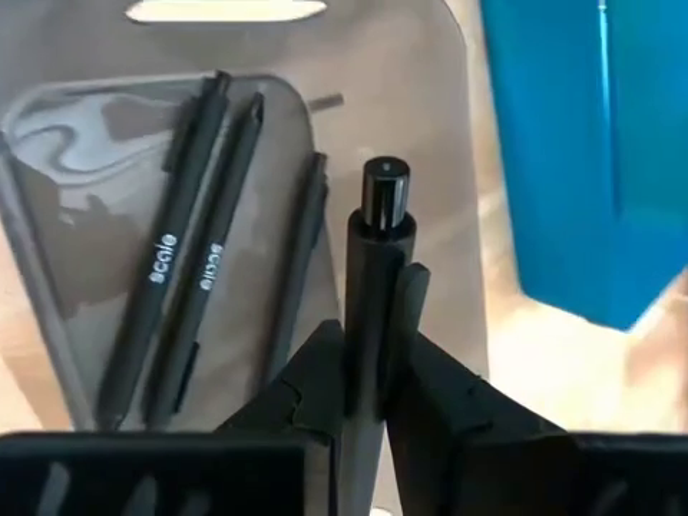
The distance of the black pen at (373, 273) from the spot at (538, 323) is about thirty-three centimetres.
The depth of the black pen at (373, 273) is eight centimetres.
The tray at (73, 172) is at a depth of sixteen centimetres.
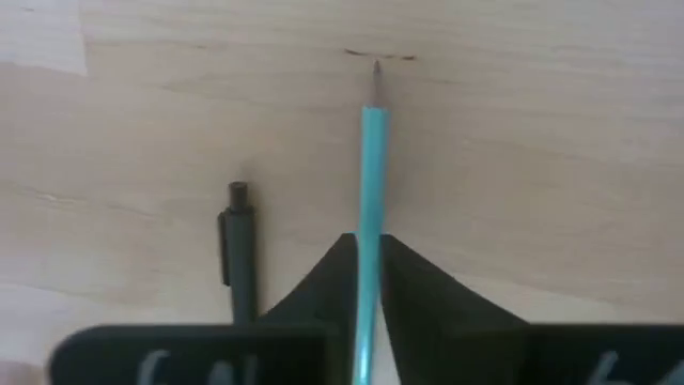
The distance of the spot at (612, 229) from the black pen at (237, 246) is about twelve centimetres.
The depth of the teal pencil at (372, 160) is eleven centimetres.
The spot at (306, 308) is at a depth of six centimetres.
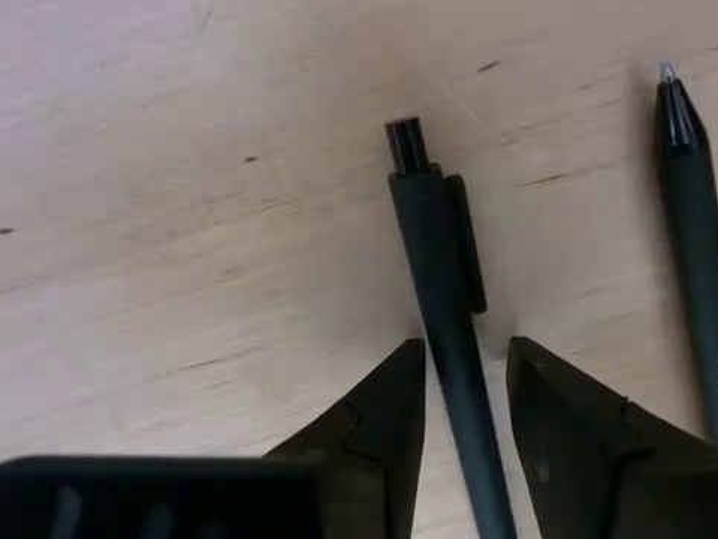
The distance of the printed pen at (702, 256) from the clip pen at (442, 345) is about six centimetres.
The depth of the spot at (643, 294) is ten centimetres.
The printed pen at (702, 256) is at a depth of nine centimetres.
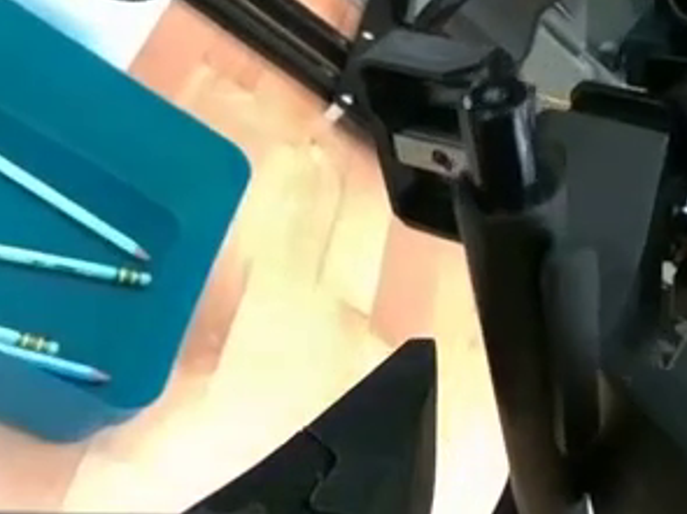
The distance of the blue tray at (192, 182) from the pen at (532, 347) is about forty-two centimetres.
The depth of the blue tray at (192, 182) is forty-eight centimetres.
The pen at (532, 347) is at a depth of eight centimetres.
